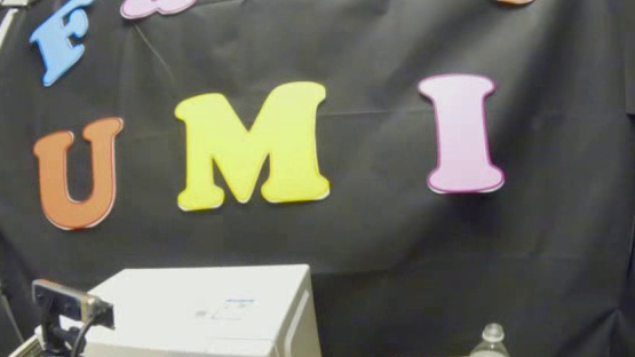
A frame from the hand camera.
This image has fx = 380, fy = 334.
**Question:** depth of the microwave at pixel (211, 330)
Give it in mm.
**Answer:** 417 mm.

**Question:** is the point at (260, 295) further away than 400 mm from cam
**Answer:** Yes.

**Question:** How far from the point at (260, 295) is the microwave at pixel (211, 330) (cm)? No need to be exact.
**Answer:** 13 cm.

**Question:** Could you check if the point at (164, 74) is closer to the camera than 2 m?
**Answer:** Yes.

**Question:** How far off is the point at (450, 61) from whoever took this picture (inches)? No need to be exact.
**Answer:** 30 in.

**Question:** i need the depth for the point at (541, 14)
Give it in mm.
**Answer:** 704 mm.

